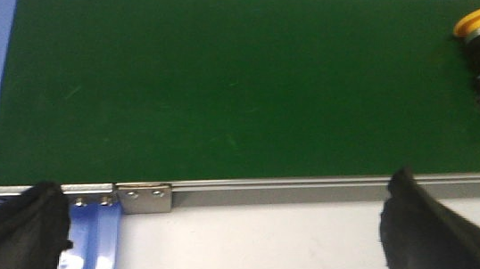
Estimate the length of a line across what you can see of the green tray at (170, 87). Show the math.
Actual size ~ 33.0 cm
Edges: (2, 85), (470, 85)
Size in pixels = 470 - 2 = 468 px
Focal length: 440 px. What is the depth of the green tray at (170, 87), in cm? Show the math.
Depth = focal length * actual size / size in pixels = 440 * 33.0 / 468 = 31.0 cm
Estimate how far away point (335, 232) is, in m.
0.343
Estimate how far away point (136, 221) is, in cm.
32.7
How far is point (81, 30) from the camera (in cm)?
31.0
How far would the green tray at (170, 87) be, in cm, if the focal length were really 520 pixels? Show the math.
Depth = focal length * actual size / size in pixels = 520 * 33.0 / 468 = 36.7 cm
